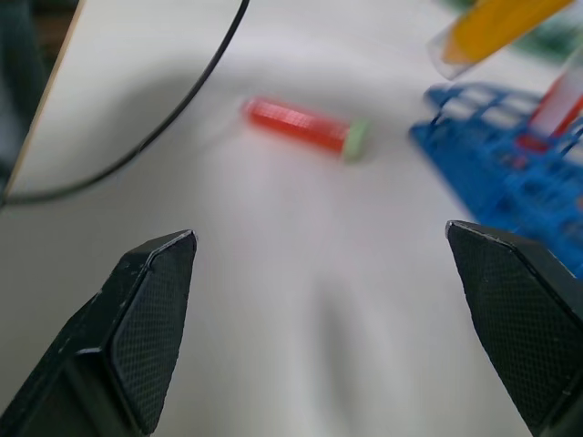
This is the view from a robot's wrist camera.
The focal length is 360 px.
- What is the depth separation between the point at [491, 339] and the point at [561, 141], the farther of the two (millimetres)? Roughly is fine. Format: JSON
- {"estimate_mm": 195}
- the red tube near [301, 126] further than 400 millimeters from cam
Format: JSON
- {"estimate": false}
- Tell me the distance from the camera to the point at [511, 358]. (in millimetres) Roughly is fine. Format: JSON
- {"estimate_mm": 72}
